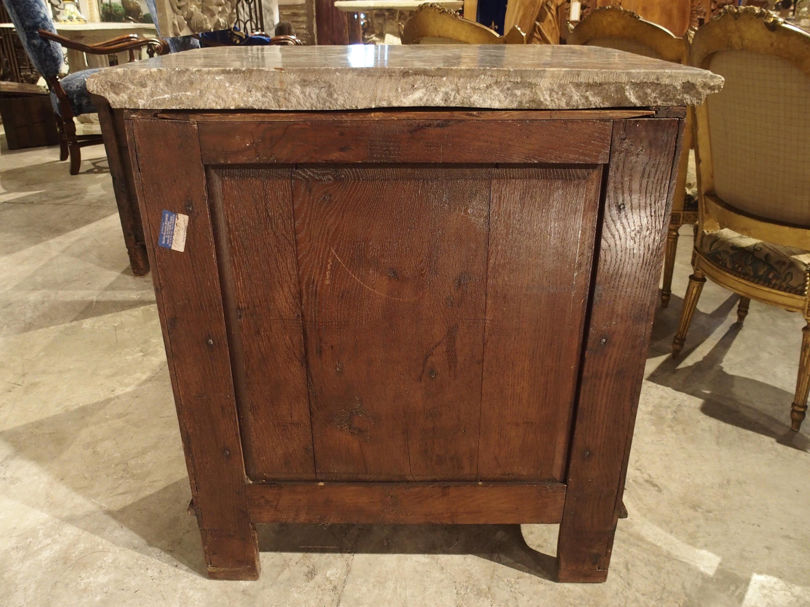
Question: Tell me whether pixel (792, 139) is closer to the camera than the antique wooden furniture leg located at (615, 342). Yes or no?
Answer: no

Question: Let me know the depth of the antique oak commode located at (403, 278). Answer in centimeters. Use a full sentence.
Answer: The depth of the antique oak commode located at (403, 278) is 110.3 centimeters.

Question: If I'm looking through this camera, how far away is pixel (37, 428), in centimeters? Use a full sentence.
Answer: From the viewpoint of this photo, pixel (37, 428) is 164.4 centimeters away.

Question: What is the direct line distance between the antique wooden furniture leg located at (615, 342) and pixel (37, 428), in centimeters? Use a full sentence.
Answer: Between the antique wooden furniture leg located at (615, 342) and pixel (37, 428), the distance is 109.4 centimeters.

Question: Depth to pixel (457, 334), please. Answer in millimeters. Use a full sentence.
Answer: The estimated depth of pixel (457, 334) from the camera is 1135 millimeters.

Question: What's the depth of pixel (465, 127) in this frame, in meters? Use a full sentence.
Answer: The distance between the lens and pixel (465, 127) is 1.015 meters.

